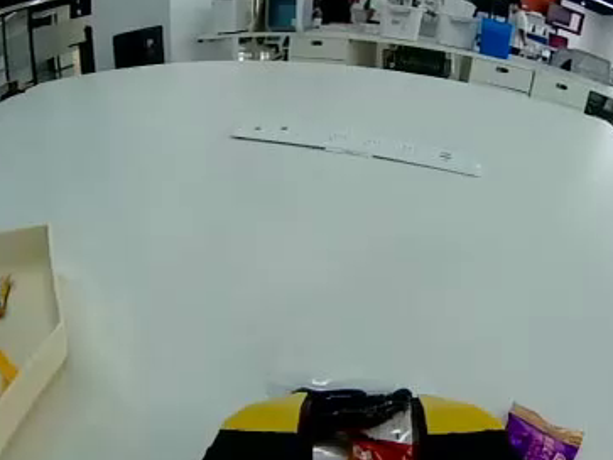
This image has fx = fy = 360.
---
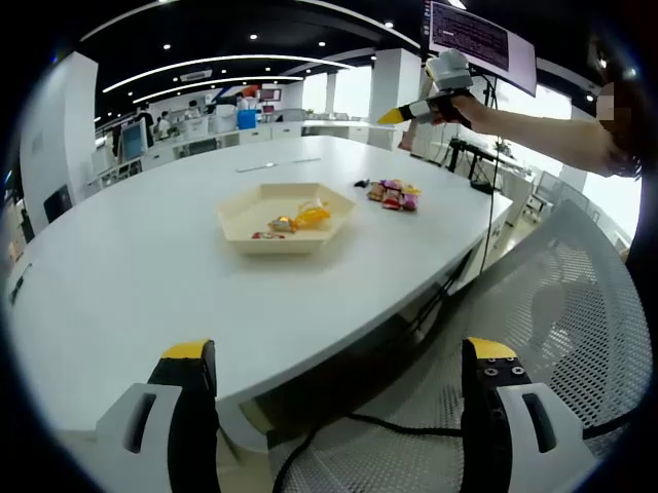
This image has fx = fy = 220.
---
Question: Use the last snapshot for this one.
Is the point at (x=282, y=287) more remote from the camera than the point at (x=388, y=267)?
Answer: no

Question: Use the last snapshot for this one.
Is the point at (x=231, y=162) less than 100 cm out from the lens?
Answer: yes

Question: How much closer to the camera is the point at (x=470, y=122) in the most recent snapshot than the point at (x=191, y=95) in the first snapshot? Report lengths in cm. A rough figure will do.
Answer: 37 cm

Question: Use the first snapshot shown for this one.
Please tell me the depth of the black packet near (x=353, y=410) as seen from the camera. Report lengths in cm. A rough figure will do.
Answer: roughly 14 cm

